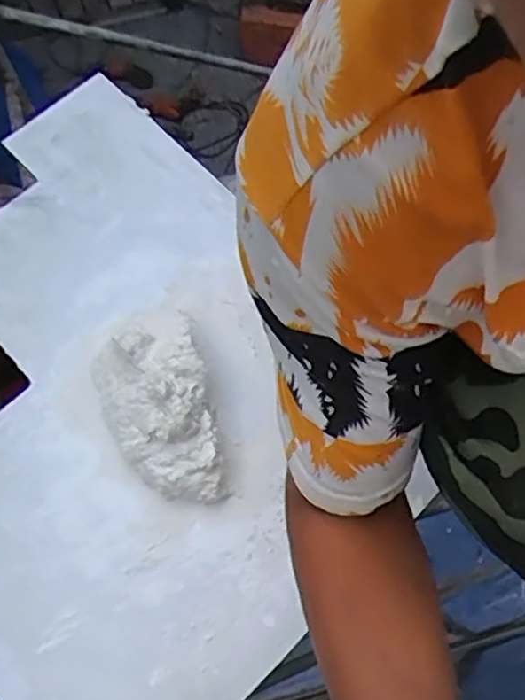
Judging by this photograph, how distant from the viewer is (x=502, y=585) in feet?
7.943

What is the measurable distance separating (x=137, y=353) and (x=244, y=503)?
0.566 ft

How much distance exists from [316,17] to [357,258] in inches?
3.31

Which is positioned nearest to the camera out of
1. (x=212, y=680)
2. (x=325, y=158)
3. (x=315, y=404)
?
(x=325, y=158)

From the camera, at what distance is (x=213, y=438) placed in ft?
2.004

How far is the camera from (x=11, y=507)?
0.629m

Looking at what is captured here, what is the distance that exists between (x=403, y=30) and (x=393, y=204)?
0.173ft

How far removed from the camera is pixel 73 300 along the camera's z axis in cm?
70.9

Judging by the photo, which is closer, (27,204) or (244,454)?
(244,454)

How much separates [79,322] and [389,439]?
43.8 centimetres

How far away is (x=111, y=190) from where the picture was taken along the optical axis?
0.755 meters

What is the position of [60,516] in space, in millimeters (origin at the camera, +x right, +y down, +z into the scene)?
(-187, 155, 626)

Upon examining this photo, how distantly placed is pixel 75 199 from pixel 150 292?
146mm

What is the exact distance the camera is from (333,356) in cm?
30.4

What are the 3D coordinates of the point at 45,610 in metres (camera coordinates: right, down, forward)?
(-0.194, 0.233, 0.602)

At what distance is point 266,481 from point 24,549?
0.230 meters

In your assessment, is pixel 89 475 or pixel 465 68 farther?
pixel 89 475

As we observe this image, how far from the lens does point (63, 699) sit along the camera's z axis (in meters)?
0.576

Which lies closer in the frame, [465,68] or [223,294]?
[465,68]

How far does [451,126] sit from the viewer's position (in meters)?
0.205

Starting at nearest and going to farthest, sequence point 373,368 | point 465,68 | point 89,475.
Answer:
1. point 465,68
2. point 373,368
3. point 89,475

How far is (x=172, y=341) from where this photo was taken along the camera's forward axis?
63.5 cm

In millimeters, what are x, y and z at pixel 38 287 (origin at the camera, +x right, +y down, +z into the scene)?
(-238, -66, 721)
